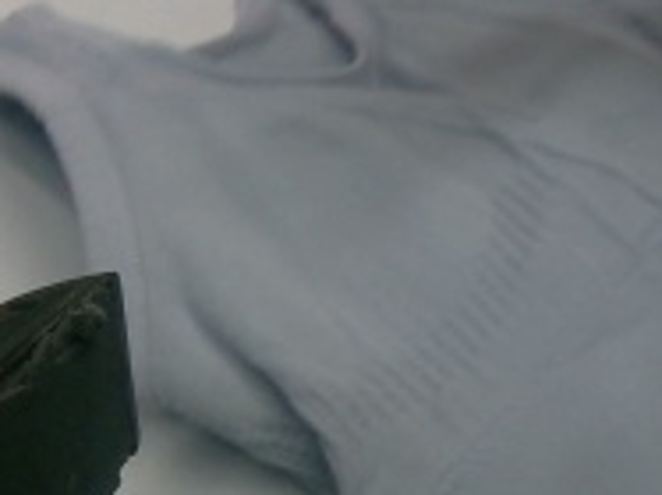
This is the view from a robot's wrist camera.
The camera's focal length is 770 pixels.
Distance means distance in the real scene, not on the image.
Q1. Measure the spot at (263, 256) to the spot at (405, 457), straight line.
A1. 6.7 cm

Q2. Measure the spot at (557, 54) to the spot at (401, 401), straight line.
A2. 18.8 cm

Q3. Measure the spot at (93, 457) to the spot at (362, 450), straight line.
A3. 11.8 cm

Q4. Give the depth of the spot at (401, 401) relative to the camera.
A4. 20.5 cm

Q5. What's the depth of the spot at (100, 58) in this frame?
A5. 27.4 cm

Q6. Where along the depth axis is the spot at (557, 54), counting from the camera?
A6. 32.2 cm

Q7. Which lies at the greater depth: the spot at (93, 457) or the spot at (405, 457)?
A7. the spot at (405, 457)

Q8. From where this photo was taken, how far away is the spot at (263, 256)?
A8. 21.8 cm

